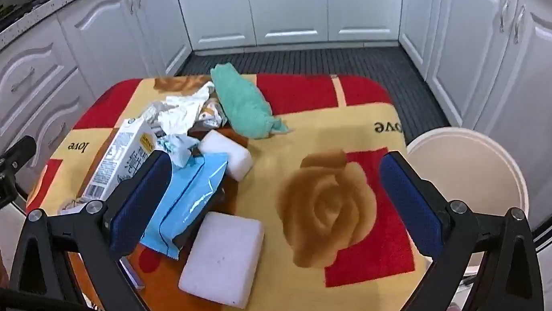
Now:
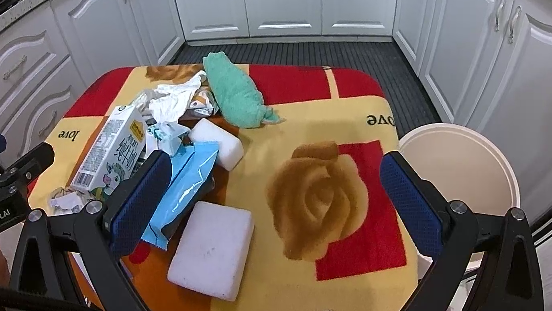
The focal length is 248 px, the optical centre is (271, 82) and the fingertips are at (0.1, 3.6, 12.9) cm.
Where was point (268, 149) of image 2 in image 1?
[277, 159]
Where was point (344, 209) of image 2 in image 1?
[352, 217]
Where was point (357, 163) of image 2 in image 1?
[365, 171]
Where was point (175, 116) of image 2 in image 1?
[184, 128]
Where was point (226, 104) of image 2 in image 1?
[235, 115]
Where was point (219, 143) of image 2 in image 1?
[228, 154]
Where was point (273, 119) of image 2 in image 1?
[282, 129]
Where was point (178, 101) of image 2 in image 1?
[186, 113]
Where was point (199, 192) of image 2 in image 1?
[209, 203]
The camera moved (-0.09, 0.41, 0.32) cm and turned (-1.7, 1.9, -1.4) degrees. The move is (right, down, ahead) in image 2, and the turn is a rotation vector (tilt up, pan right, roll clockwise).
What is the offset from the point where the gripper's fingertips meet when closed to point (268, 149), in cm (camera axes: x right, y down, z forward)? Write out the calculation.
In image 1: (277, 159)
Lens distortion: small
Corrected for the turn = (277, 159) rotated by (1.7, -1.9, 1.4) degrees = (267, 151)
Disparity in y = 151 − 149 = 2 px, too small to triangulate
Depth by eye ≈ 29.1 cm
Right of the camera = (x − centre x) × depth / focal length = (268 − 271) × 29.1 / 248 = -0.4 cm
Down from the camera = (y − centre y) × depth / focal length = (149 − 82) × 29.1 / 248 = 7.9 cm
Offset = (right, down, depth) − fingertips = (-0.4, 7.9, 29.1) − (0.1, 3.6, 12.9) = (-0.5, 4.3, 16.2) cm
Between the fingers? no
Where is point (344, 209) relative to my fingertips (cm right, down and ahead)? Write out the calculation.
In image 1: (352, 217)
Lens distortion: too large to triangulate
Depth by eye ≈ 21.8 cm
Right of the camera ≈ 7.3 cm
Down from the camera ≈ 12.7 cm
Offset = (right, down, depth) − fingertips = (7.3, 12.7, 21.8) − (0.1, 3.6, 12.9) = (7.2, 9.1, 8.9) cm
Between the fingers? no
